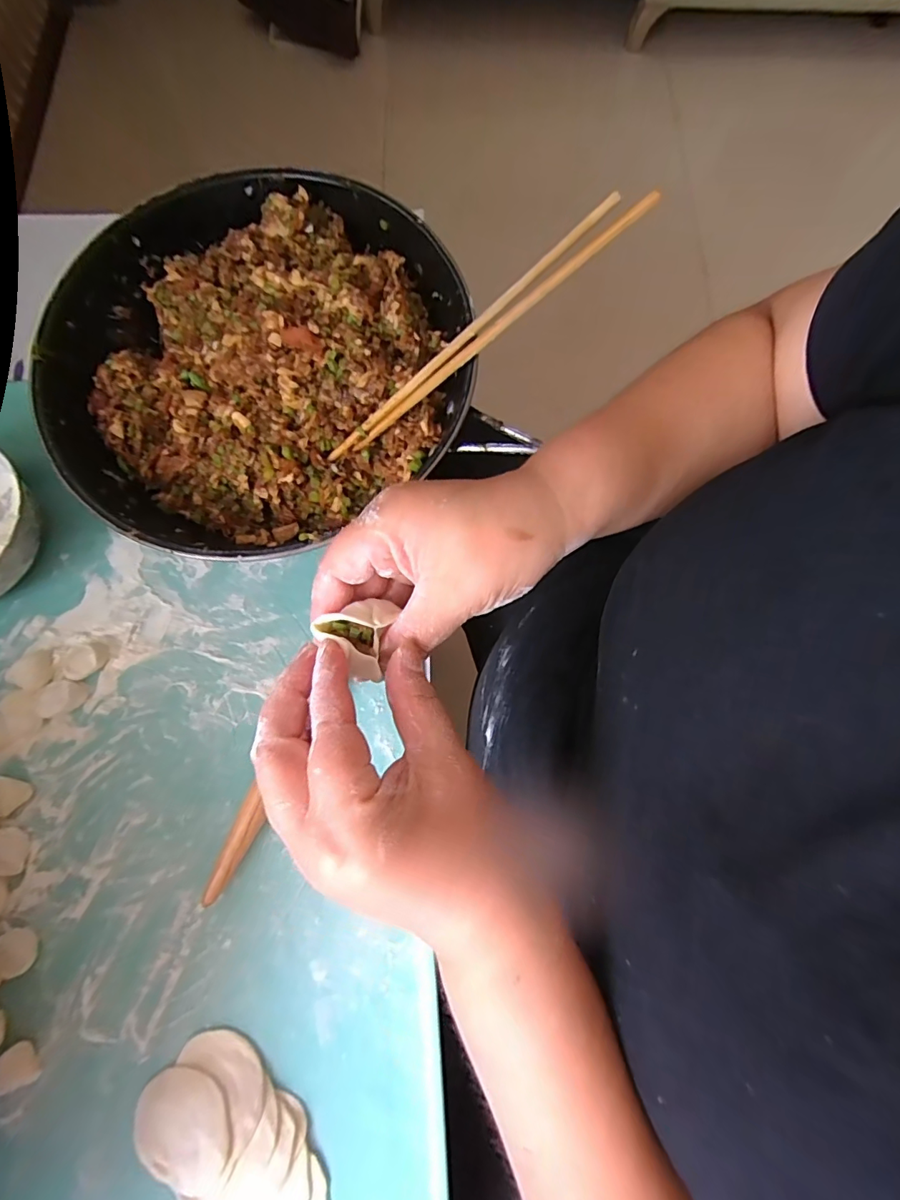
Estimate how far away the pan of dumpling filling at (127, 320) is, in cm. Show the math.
Opposite edges: (30, 368), (474, 368)
Physical size ≈ 34.1 cm
Size in pixels = 474 - 30 = 444 px
Focal length ≈ 490 px
Depth = focal length · physical size / size in pixels = 490 · 34.1 / 444 = 37.6 cm
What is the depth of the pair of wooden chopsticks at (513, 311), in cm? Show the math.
Opposite edges: (328, 462), (648, 193)
Physical size ≈ 28.9 cm
Size in pixels = √((648 - 328)² + (462 - 193)²) = 418 px
Depth = focal length · physical size / size in pixels = 490 · 28.9 / 418 = 33.9 cm
